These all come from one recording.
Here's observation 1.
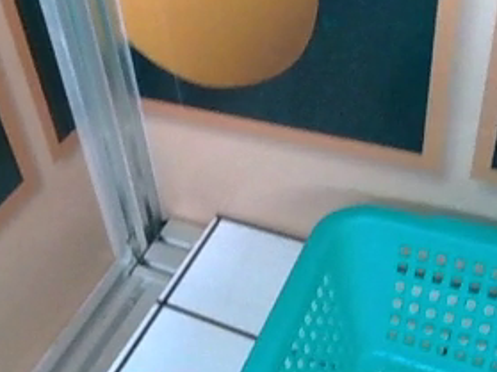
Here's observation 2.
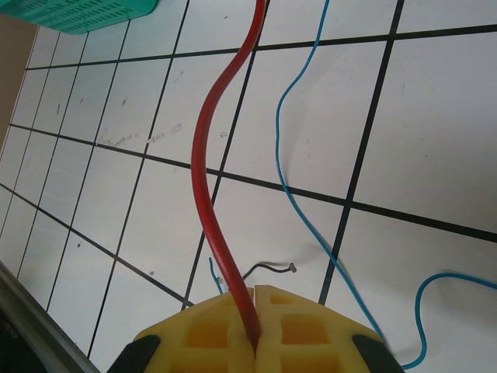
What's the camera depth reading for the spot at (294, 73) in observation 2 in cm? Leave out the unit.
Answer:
21.1
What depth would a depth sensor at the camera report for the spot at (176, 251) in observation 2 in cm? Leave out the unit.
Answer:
24.5
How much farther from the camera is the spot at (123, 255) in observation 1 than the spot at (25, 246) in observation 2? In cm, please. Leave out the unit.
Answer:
21.3
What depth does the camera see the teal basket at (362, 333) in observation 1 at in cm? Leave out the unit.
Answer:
48.6
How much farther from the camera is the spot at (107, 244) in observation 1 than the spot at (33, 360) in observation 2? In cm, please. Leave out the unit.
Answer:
28.3
